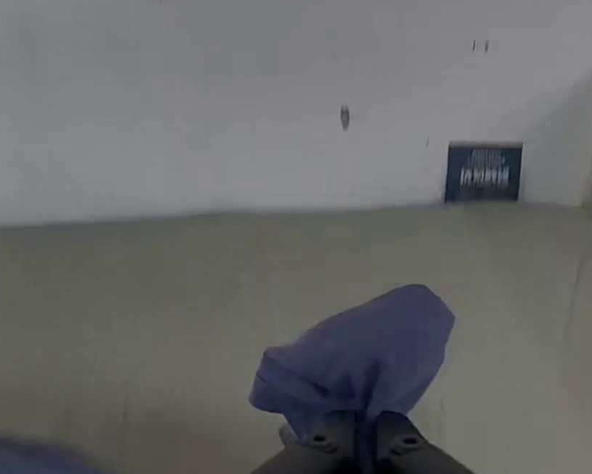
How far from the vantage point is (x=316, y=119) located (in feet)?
2.64

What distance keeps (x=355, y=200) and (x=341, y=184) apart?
5.1cm

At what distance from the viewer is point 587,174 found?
81.0 centimetres

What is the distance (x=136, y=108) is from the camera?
80.7 cm

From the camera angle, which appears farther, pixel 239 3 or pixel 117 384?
pixel 239 3

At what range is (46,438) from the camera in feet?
1.27

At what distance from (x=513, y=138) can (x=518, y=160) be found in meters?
0.05

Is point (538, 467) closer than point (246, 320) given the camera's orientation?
Yes

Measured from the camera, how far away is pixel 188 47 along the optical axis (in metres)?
0.74

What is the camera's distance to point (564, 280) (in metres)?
0.53

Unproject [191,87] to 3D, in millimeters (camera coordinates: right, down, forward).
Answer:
(-217, -296, 782)

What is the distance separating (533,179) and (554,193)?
0.08m

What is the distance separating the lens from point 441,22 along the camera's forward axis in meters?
0.68

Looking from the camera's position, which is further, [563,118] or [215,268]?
[563,118]

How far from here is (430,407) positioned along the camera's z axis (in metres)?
0.40

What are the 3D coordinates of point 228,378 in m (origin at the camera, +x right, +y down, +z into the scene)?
(-0.083, 0.164, 0.464)

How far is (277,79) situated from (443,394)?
630 millimetres

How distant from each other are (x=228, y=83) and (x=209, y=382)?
1.851 feet

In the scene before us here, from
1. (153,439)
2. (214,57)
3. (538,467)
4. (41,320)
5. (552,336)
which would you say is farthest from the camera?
(214,57)

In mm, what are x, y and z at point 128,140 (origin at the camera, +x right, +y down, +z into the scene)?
(-371, -207, 846)

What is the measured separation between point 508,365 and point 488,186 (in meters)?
0.53

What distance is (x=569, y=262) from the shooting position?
22.38 inches

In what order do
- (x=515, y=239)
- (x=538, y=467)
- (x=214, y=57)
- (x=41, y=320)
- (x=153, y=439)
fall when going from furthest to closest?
(x=214, y=57)
(x=515, y=239)
(x=41, y=320)
(x=153, y=439)
(x=538, y=467)
